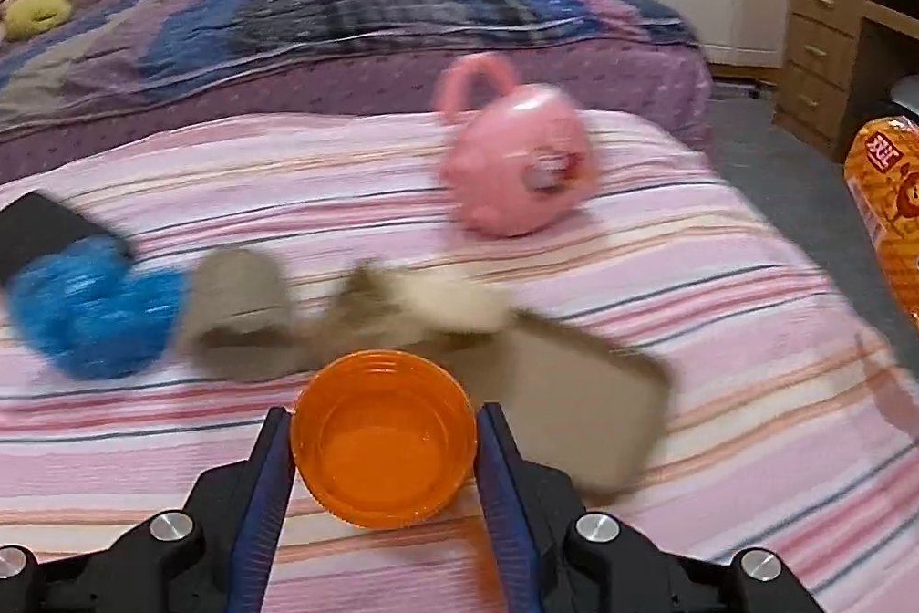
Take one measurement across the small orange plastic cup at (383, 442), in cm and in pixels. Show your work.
Physical span ≈ 3.9 cm
Opposite edges: (383, 351), (383, 530)
Span in the image = 530 - 351 = 179 px
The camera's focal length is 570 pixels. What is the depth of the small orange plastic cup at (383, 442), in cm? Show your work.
Distance from the camera = focal length · physical span / span in the image = 570 · 3.9 / 179 = 12.4 cm
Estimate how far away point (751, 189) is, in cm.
136.4
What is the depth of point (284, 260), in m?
0.309
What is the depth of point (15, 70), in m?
0.913
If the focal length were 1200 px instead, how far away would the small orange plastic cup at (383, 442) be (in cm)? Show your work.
Distance from the camera = focal length · physical span / span in the image = 1200 · 3.9 / 179 = 26.1 cm
